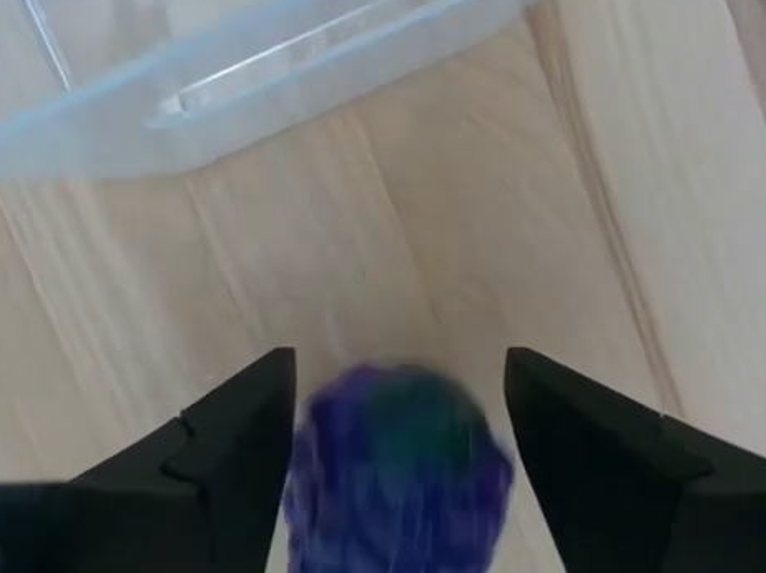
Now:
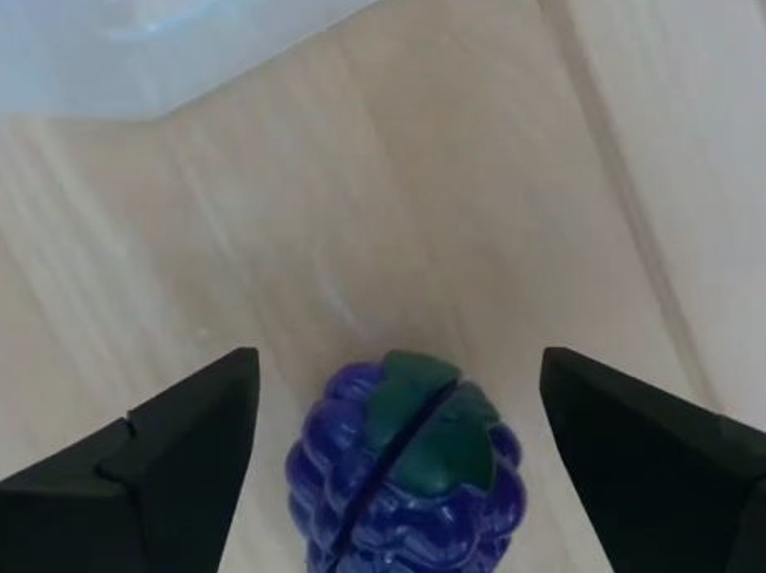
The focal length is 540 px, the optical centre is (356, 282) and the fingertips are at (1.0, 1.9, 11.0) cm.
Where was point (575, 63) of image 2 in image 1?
[579, 138]
